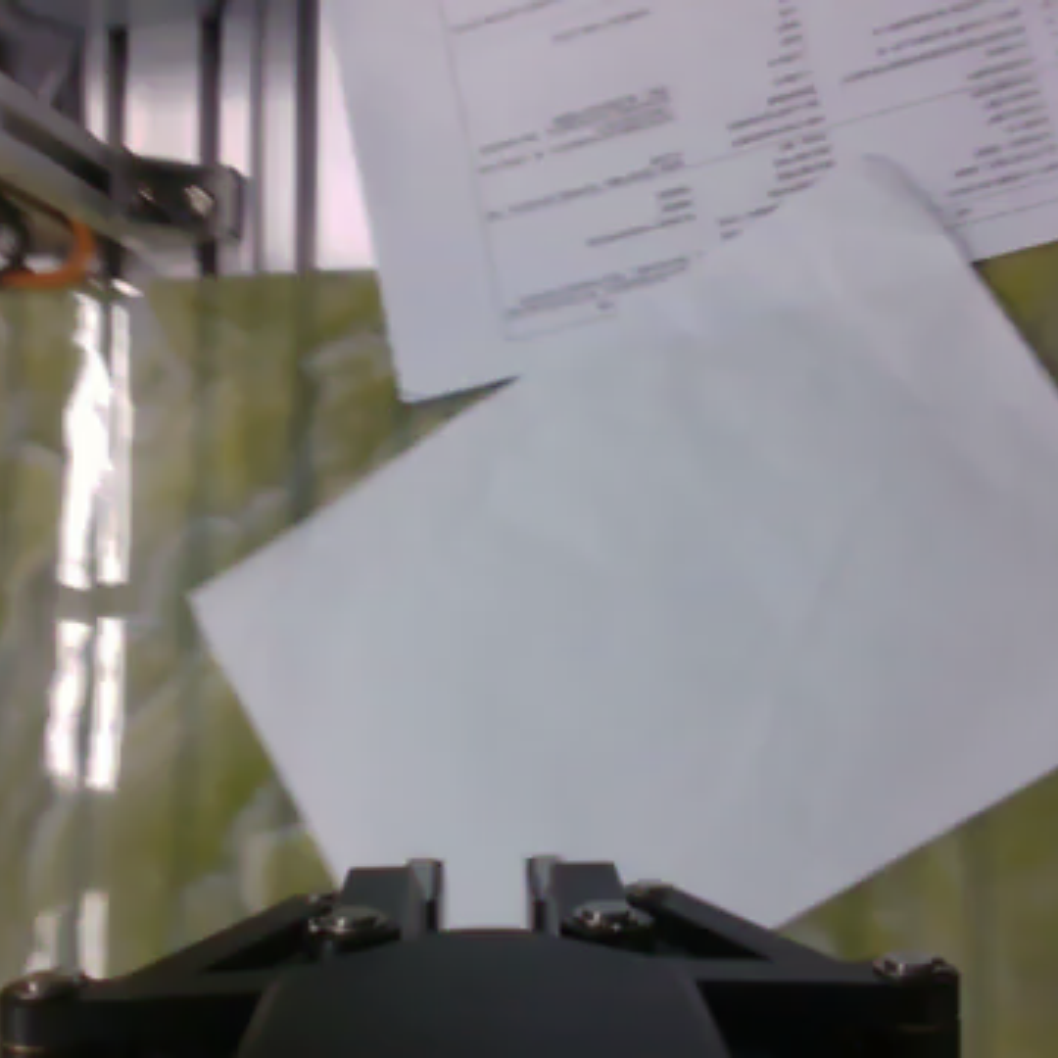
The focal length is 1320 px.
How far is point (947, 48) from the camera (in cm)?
46.4
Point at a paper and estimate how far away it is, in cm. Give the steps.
Location: (753, 592)
Endpoints: (532, 373), (859, 876)
Size in the image = √((859 - 532)² + (876 - 373)²) = 600 px
Real size ≈ 20.6 cm
Depth = focal length × real size / size in the image = 1320 × 20.6 / 600 = 45.3 cm
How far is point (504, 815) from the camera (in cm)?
46.8
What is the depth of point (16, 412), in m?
0.523
